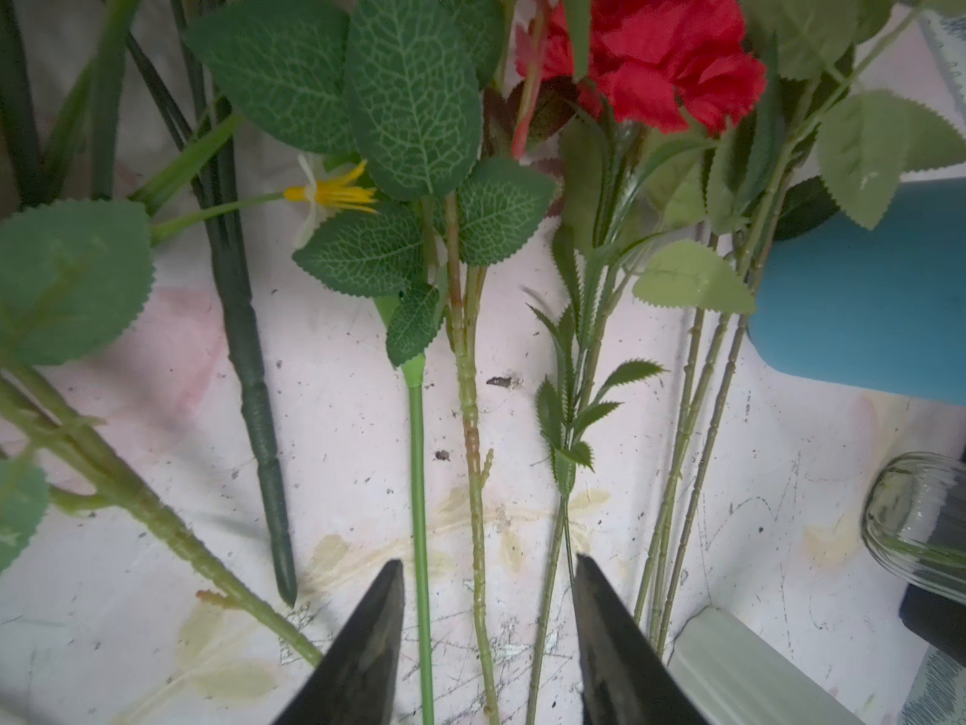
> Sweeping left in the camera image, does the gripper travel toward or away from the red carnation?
Away from.
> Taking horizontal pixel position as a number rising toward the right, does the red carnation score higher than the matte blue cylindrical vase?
No.
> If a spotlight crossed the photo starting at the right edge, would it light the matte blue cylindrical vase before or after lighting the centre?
Before.
